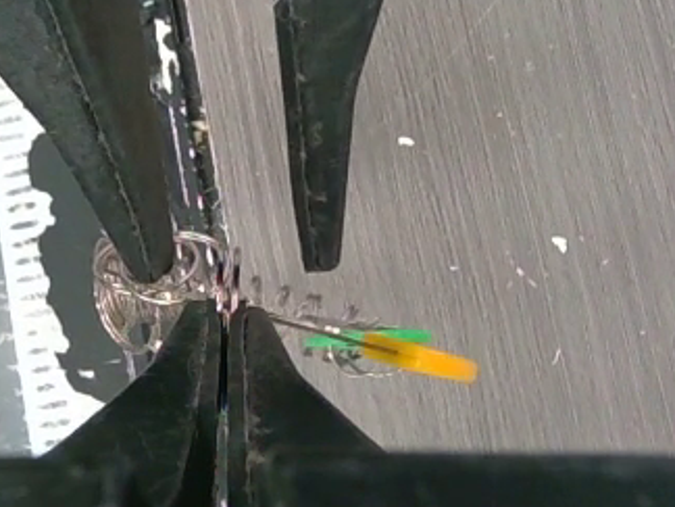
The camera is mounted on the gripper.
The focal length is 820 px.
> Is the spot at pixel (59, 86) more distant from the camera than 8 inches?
nope
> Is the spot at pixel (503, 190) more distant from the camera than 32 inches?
nope
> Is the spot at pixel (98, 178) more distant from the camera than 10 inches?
nope
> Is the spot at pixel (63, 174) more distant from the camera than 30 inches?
nope
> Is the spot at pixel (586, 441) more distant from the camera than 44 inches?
nope
